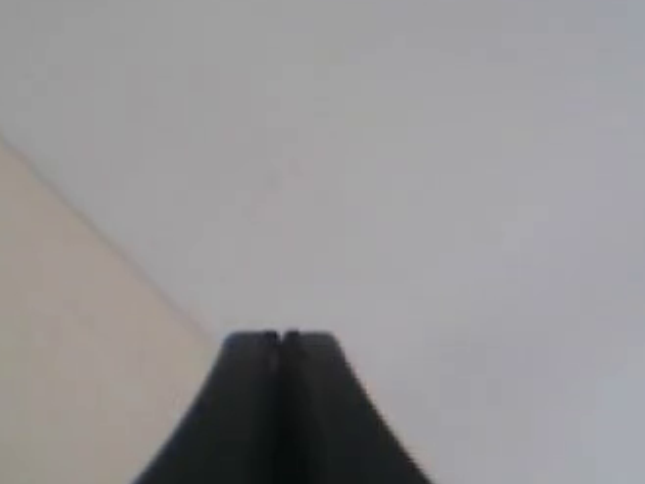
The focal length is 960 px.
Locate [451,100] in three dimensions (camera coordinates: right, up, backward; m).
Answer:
(0.087, 0.094, -0.643)

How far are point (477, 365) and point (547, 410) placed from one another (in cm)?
6.8

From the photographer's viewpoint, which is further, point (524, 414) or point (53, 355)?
point (524, 414)

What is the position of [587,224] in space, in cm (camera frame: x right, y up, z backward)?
(18.4, 1.3, -68.7)

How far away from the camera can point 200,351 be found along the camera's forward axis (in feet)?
2.315

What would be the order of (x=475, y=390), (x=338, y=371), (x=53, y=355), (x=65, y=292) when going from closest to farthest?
(x=338, y=371) → (x=53, y=355) → (x=65, y=292) → (x=475, y=390)

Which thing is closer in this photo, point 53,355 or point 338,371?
point 338,371

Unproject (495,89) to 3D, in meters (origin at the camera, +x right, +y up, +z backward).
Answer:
(0.114, 0.102, -0.640)

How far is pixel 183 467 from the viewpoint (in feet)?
0.282

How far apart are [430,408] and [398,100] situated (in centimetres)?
25.4

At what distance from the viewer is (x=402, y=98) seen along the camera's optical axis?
0.643 metres

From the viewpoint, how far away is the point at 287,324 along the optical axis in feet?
2.385

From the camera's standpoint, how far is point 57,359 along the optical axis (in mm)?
552

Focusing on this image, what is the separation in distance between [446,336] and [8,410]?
348 mm

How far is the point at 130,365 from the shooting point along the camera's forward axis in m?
0.612

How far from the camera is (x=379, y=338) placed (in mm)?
734

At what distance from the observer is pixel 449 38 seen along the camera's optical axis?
62.3 centimetres

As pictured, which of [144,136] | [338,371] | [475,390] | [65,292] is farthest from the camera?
[475,390]

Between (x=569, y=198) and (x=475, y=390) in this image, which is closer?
(x=569, y=198)

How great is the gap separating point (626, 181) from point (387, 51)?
0.620ft

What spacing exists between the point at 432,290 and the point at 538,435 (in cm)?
15.5

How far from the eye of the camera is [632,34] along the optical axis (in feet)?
2.038

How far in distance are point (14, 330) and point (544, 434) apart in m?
0.427
